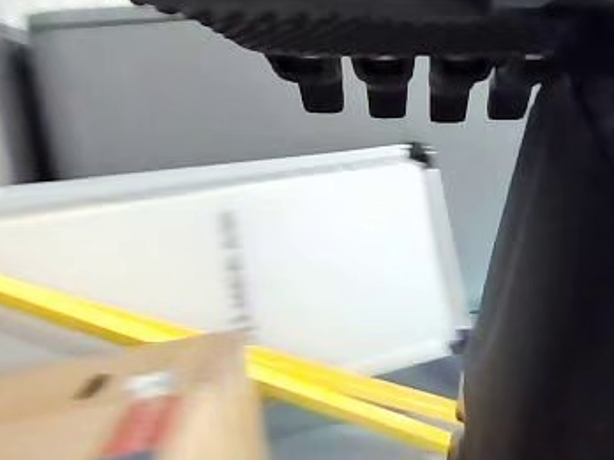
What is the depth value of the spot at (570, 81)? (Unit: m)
Depth: 0.049 meters.

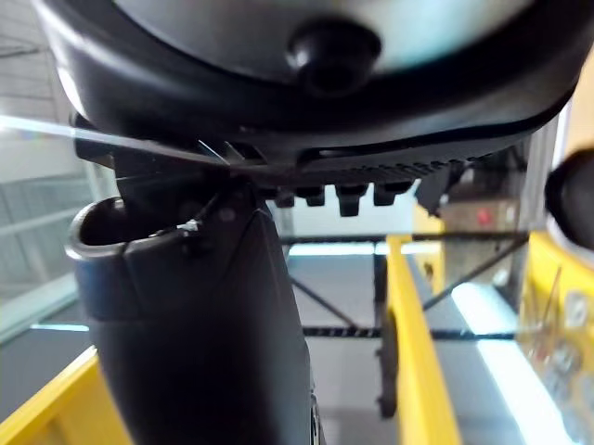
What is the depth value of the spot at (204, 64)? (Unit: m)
Depth: 0.048 meters.

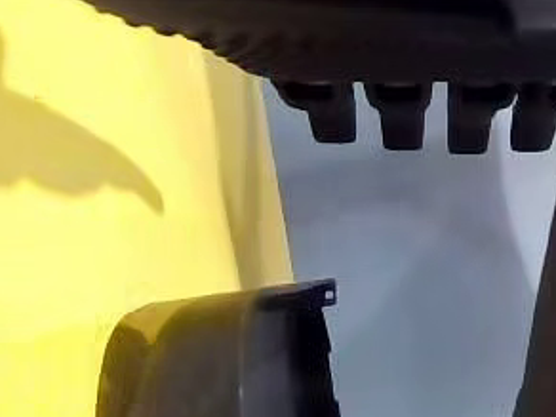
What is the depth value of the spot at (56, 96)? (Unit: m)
Depth: 0.204 meters.

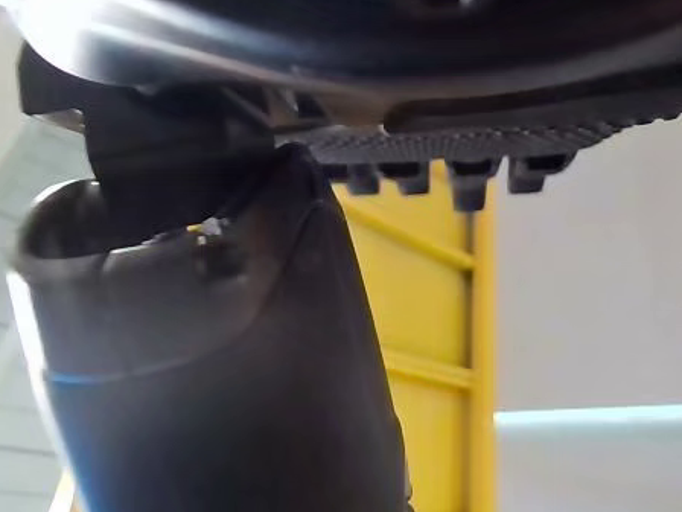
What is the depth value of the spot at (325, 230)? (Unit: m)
Depth: 0.076 meters.

